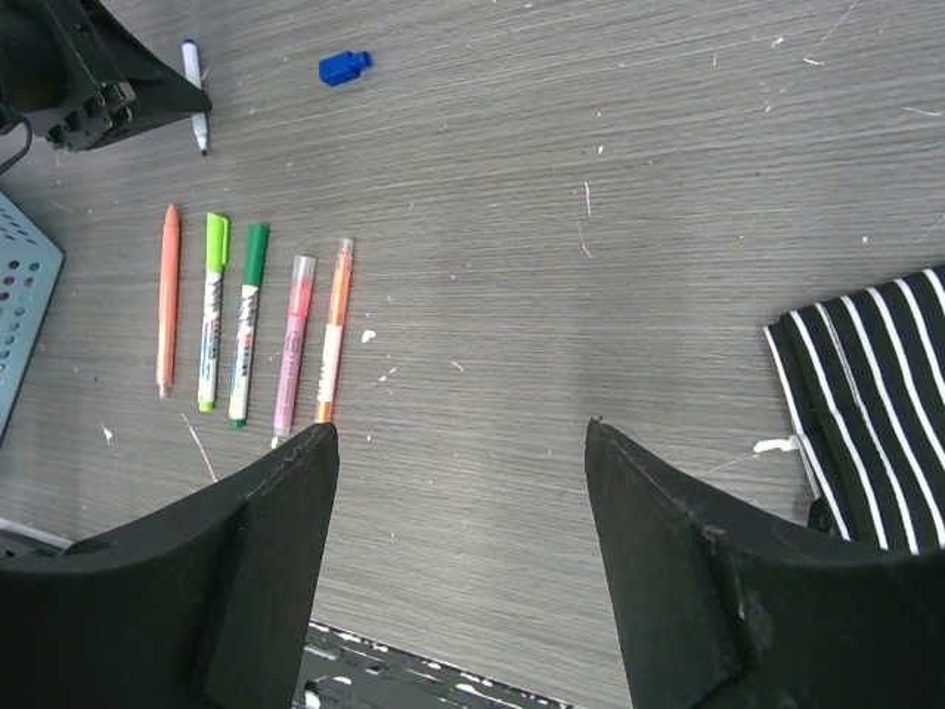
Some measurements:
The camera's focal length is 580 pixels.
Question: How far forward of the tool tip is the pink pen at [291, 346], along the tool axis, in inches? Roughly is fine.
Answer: Approximately 6 inches.

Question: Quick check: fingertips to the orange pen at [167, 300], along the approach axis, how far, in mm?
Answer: Approximately 229 millimeters.

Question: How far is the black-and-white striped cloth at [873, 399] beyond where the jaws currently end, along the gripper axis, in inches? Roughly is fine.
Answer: It's 2 inches.

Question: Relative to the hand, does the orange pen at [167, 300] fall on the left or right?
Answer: From what I can see, left.

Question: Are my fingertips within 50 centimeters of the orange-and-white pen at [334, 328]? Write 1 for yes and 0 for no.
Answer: 1

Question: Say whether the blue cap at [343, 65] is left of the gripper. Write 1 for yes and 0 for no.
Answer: 1

